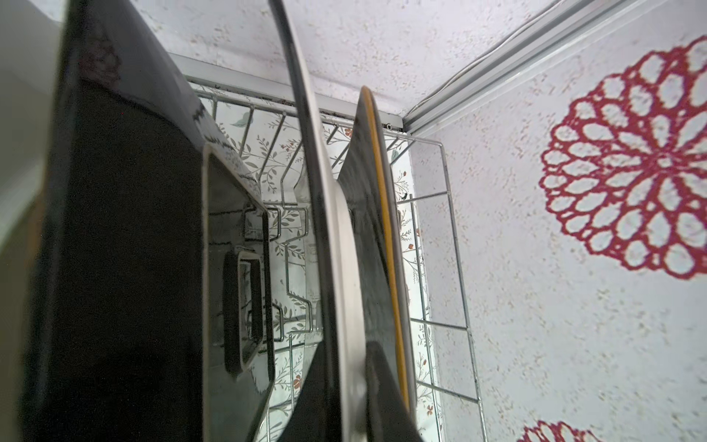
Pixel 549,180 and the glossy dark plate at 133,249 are 41 cm apart.
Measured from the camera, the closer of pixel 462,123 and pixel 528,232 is pixel 528,232.
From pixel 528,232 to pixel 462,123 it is 20 cm.
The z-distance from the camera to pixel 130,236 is 7 cm.
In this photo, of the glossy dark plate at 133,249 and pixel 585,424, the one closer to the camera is the glossy dark plate at 133,249.
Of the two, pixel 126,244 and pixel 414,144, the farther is pixel 414,144.
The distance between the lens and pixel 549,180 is 32 cm.
